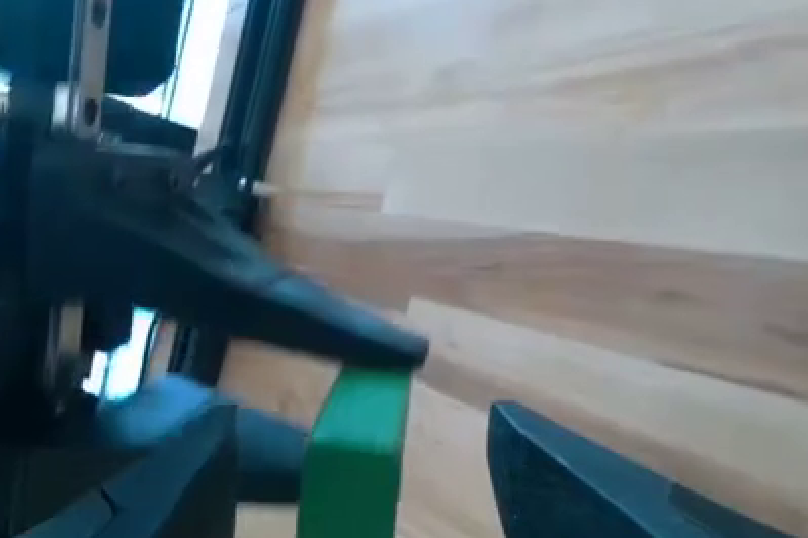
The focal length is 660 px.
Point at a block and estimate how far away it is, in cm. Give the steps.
Position in the image: (355, 474)
Opposite edges: (302, 472), (400, 483)
Apparent span = √((400 − 302)² + (483 − 472)²) = 99 px
Physical span ≈ 1.6 cm
Distance from the camera = focal length × physical span ÷ apparent span = 660 × 1.6 ÷ 99 = 10.7 cm
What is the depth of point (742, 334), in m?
0.222
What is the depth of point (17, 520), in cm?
14.2
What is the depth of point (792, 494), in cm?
20.3
